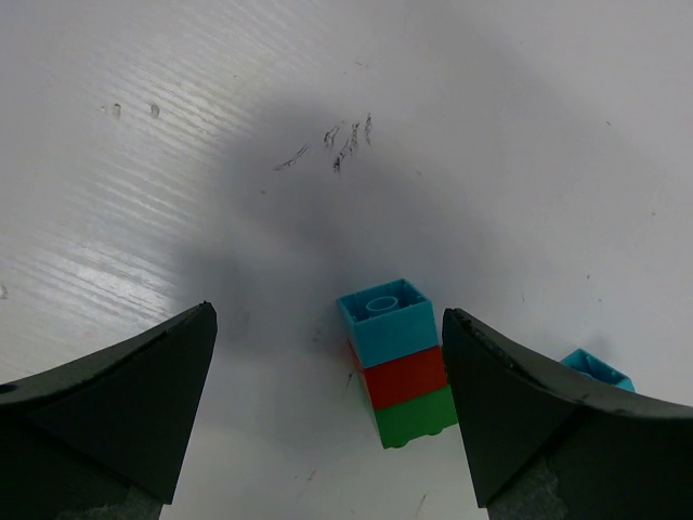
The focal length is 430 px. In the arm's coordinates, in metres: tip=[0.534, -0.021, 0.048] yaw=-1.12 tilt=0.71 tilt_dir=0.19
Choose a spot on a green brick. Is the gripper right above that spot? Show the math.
Green brick: pixel (422, 416)
Going straight down, the gripper lands at: (315, 289)
Gap right in the picture ≈ 0.040 m
Gap up in the picture ≈ -0.047 m
Picture right, in the arm's axes = (cos(yaw), sin(yaw)) = (cos(-1.12), sin(-1.12)) = (0.436, -0.900)
Picture up, in the arm's axes = (-sin(yaw), cos(yaw)) = (0.900, 0.436)
Move = gap right × picture right + gap up × picture up = 0.040 × (0.436, -0.900) + (-0.047) × (0.900, 0.436) = (-0.025, -0.056) m
Goal = tip + move = (0.534, -0.021) + (-0.025, -0.056) = (0.509, -0.077) m
Distance to move = √((-0.025)² + (-0.056)²) = 0.061 m
Lined up (within 0.02 m)? 0.061 ≥ 0.02, so no
